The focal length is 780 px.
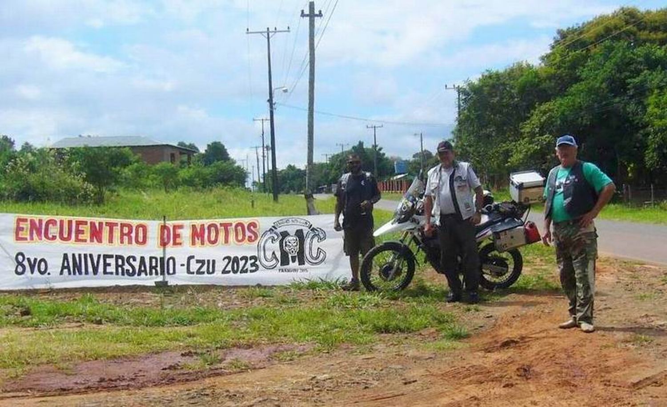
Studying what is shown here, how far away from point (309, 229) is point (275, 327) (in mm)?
3634

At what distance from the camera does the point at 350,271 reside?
10.9 meters

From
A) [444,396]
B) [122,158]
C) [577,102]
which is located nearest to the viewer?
[444,396]

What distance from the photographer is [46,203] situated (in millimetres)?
33594

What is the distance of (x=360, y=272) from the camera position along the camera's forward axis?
374 inches

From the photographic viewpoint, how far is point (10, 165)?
3550 centimetres

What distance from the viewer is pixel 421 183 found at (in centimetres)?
992

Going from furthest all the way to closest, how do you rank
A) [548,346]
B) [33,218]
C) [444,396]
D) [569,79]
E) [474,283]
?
[569,79], [33,218], [474,283], [548,346], [444,396]

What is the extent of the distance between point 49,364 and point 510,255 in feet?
18.7

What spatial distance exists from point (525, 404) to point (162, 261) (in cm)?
692

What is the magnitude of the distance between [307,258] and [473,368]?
542 centimetres

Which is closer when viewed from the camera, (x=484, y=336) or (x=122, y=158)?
(x=484, y=336)

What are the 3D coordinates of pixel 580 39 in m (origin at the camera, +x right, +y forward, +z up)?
(15.67, 49.22, 10.37)

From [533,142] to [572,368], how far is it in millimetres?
38231

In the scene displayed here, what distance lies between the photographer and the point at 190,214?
28672mm

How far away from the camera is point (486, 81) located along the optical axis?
49406mm

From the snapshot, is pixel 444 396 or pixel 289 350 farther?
pixel 289 350

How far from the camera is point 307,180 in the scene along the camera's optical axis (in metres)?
26.7

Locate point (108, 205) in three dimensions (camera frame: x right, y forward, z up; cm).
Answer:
(-1034, 3575, -10)

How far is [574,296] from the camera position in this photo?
7.10 metres

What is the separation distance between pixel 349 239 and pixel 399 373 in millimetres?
4380

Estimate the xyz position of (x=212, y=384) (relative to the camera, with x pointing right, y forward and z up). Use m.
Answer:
(-0.87, 5.62, -1.31)

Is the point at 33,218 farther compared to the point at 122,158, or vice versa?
the point at 122,158
